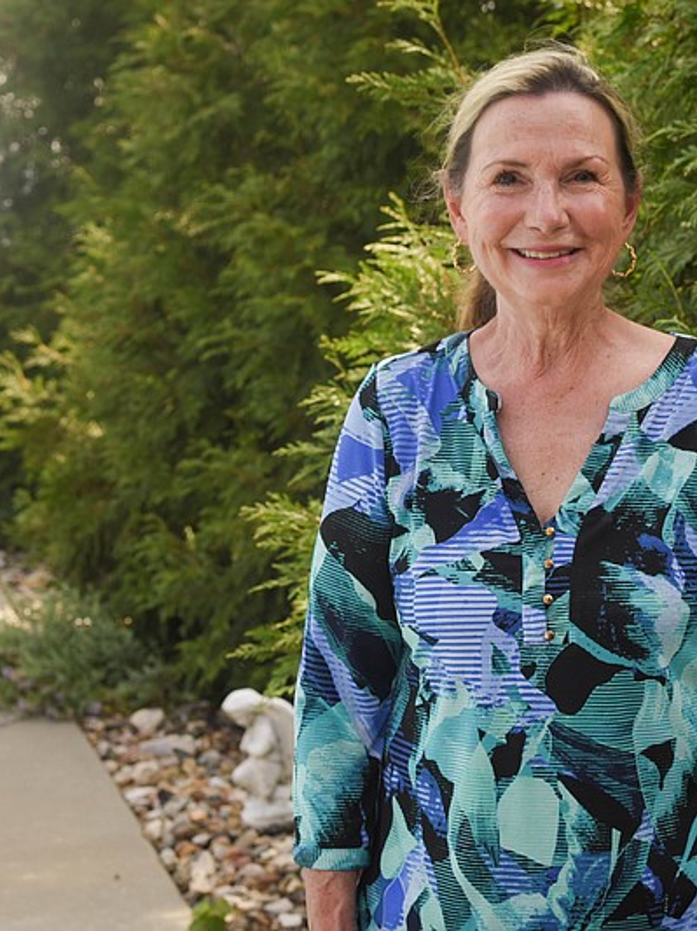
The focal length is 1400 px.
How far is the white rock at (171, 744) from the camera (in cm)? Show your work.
Opposite edges: (138, 747), (198, 743)
Actual size ≈ 23.8 cm
Apparent size = √((198 - 138)² + (747 - 743)²) = 60 px
Distance = focal length · actual size / apparent size = 1400 · 23.8 / 60 = 555.3 cm
